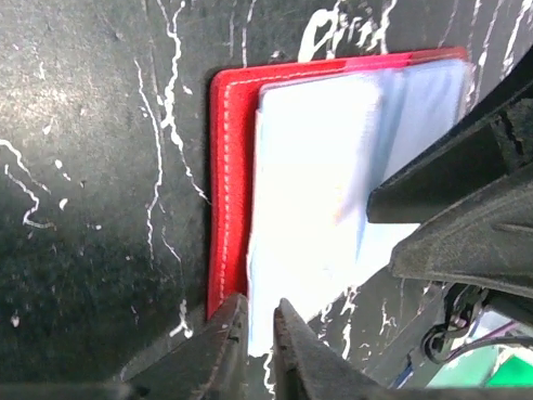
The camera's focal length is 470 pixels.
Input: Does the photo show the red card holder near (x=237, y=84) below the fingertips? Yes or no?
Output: No
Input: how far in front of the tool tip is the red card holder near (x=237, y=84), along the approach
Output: 0.032m
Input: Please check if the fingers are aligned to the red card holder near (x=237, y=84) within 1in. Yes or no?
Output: No
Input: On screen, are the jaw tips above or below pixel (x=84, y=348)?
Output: Above
